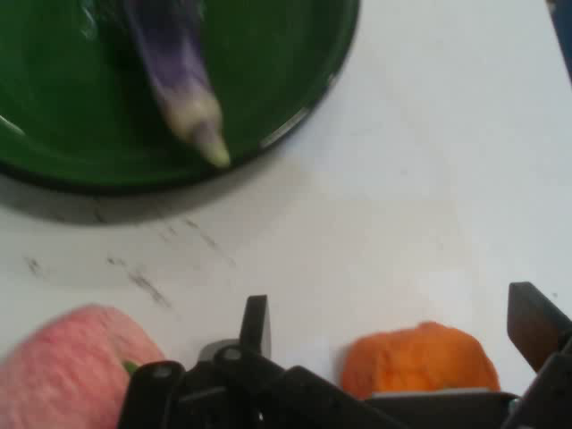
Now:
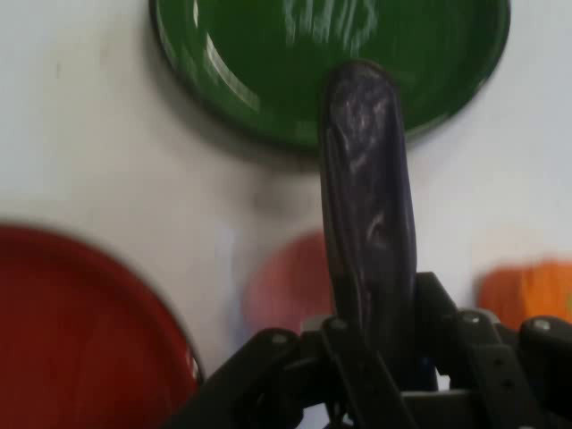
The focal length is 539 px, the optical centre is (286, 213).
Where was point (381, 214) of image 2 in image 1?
out of view
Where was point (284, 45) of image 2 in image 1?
[82, 62]
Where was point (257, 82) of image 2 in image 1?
[41, 112]
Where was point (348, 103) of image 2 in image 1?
out of view
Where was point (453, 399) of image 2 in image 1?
on the gripper
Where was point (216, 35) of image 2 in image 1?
out of view
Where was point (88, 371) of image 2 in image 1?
out of view
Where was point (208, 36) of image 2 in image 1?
out of view
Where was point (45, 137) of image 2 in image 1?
out of view
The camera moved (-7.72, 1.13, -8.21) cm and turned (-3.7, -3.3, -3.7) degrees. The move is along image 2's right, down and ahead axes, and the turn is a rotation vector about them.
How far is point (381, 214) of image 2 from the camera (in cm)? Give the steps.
In image 1: out of view, so can't triangulate
Depth by eye ~ 17.2 cm
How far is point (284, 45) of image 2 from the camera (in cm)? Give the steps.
In image 1: (82, 62)
Lens distortion: small
With the camera's turn undone = (82, 62) rotated by (3.7, 3.3, 3.7) degrees = (124, 15)
Disparity in x = 124 - 284 = -160 px
Pixels from centre = 124 - 286 = -162 px
Depth = (focal length * move right - pixels from centre * move ahead) / disparity = (539 * (-7.72) - (-162) * (-8.21)) / (-160) = (-4161.08 - 1330.02) / (-160) = -5491.1 / (-160) = 34.3 cm
